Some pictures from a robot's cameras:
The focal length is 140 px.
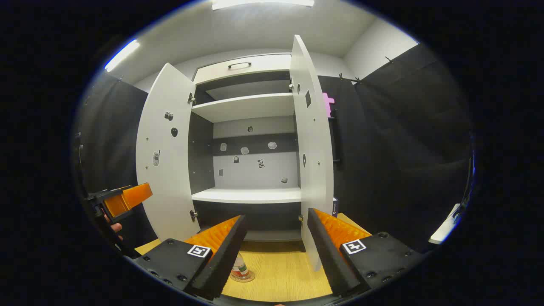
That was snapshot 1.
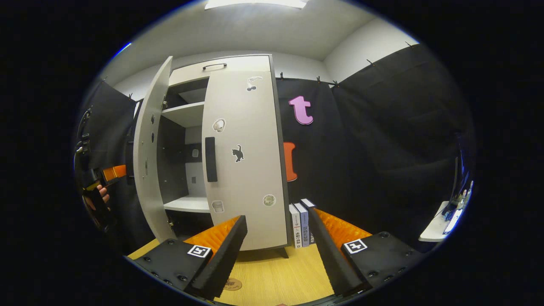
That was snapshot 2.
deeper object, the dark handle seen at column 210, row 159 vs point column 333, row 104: Point column 333, row 104.
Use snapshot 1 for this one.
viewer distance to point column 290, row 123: 31.0 in.
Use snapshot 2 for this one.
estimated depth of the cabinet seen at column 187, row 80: 17.0 in.
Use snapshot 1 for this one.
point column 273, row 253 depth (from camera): 21.9 in.
